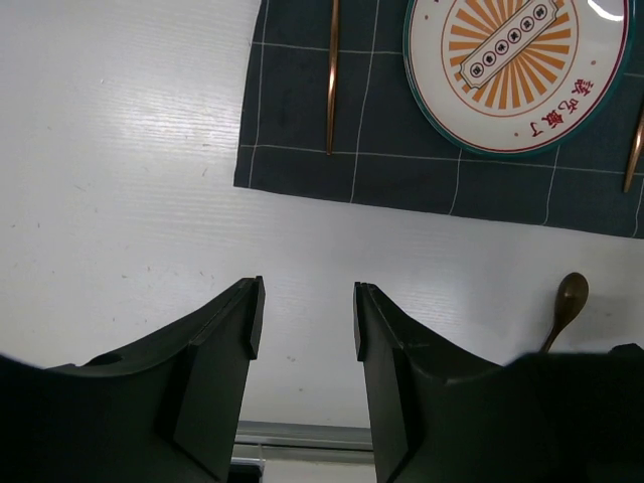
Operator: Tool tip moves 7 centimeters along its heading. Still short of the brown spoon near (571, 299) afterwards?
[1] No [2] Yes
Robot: [2]
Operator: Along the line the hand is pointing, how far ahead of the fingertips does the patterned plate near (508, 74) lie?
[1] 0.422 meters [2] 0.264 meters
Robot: [2]
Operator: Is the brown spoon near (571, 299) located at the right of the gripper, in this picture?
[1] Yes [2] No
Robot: [1]
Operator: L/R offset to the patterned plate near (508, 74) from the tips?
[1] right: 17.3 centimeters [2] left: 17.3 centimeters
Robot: [1]
